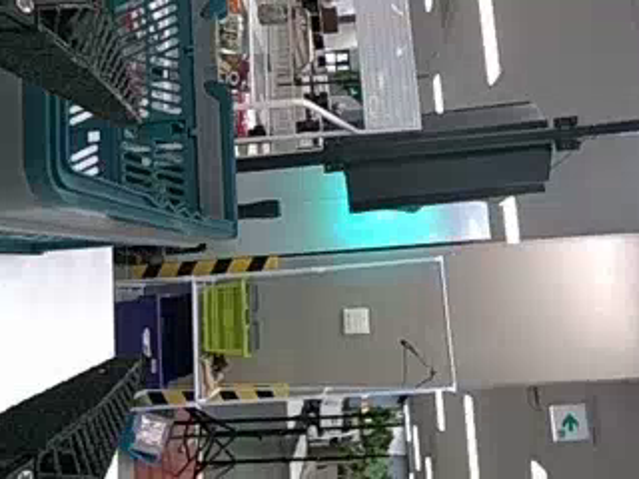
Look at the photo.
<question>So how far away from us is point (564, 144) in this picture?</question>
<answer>~1.45 m.</answer>
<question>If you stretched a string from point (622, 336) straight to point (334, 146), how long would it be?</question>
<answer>~1.71 m.</answer>
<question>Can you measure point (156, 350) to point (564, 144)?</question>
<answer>~1.66 m.</answer>
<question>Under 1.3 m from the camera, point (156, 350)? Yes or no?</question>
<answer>No.</answer>
